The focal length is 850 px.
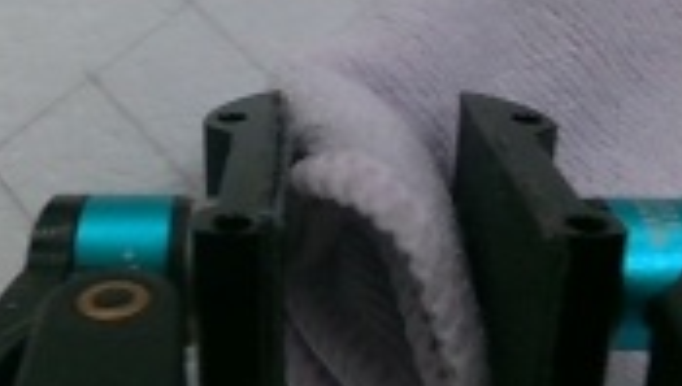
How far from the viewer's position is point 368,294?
9.3cm

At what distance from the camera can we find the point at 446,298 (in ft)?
0.29

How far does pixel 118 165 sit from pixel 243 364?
5.2 centimetres

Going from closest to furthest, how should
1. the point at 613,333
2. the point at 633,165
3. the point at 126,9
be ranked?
the point at 613,333 → the point at 633,165 → the point at 126,9

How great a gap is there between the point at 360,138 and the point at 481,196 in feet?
0.05

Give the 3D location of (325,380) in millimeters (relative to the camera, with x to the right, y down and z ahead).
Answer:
(-2, 20, 92)

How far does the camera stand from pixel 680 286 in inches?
2.98

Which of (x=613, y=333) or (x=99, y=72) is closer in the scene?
(x=613, y=333)

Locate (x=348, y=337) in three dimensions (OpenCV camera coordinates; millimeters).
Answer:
(1, 15, 92)

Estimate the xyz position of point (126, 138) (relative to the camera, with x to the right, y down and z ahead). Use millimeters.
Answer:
(-31, -8, 120)

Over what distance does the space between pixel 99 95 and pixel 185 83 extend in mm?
13

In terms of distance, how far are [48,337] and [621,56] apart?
83mm

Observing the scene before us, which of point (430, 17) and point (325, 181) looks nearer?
point (325, 181)

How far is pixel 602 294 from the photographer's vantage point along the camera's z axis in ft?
0.25

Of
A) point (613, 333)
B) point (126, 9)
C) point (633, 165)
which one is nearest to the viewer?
point (613, 333)

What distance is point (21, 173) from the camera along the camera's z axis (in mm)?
117

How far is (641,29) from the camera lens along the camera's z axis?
0.381ft

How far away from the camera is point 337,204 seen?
90mm

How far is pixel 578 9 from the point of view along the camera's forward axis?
11.7 centimetres

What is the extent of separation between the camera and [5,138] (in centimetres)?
11.9
